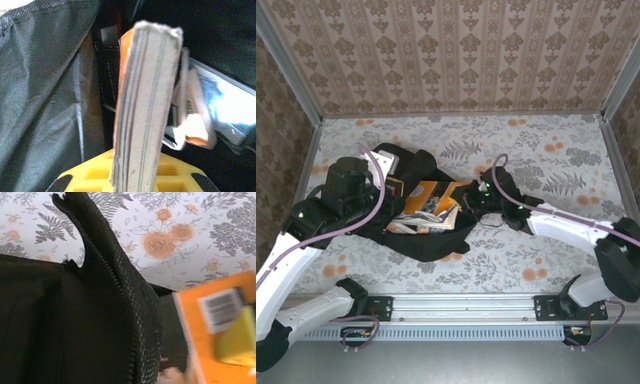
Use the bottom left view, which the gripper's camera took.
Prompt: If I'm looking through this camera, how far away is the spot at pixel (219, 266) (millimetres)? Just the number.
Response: 507

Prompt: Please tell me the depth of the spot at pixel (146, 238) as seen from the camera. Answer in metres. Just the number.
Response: 0.519

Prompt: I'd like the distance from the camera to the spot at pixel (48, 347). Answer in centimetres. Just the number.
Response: 37.3

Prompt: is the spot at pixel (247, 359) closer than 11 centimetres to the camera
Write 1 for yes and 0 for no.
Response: 0

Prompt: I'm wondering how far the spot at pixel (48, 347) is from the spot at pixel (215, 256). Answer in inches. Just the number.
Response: 10.5

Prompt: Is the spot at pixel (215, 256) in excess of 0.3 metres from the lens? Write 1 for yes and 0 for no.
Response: 1

